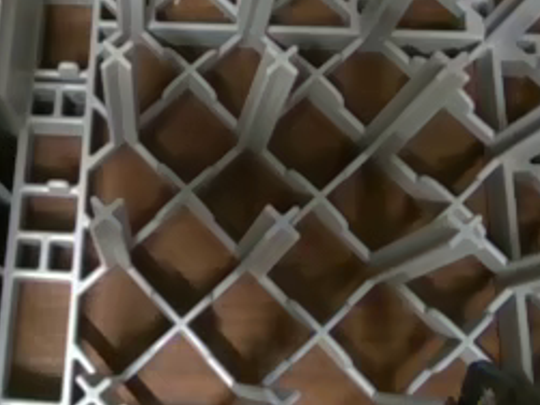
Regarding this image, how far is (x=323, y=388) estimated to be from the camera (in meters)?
0.30

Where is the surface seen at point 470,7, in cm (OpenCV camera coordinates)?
(8.5, -8.6, 33.1)

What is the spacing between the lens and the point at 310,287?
11.94 inches

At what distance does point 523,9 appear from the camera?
305mm

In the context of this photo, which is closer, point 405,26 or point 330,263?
point 330,263

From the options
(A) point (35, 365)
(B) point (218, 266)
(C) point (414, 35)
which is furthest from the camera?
(C) point (414, 35)

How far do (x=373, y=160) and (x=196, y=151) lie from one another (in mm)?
75

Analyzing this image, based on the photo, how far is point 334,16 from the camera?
0.33 metres

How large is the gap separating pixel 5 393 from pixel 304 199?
5.74 inches

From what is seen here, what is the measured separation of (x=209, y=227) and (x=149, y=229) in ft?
0.08

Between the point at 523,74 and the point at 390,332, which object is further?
the point at 523,74

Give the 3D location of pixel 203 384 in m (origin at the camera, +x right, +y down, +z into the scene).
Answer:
(-0.028, 0.074, 0.290)

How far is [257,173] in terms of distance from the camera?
0.31 meters

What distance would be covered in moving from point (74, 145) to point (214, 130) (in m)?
0.06

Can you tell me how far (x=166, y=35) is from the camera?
311mm

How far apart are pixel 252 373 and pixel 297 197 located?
0.248 feet

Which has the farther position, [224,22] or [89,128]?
[224,22]

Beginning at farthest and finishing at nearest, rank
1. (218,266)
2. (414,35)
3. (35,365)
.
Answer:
(414,35) → (218,266) → (35,365)

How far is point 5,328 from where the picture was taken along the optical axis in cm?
26.7

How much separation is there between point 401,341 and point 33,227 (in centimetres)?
15.8

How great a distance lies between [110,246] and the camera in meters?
0.24

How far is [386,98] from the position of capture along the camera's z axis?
329 mm

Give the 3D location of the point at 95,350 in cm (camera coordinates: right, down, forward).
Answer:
(-7.2, 6.1, 28.3)
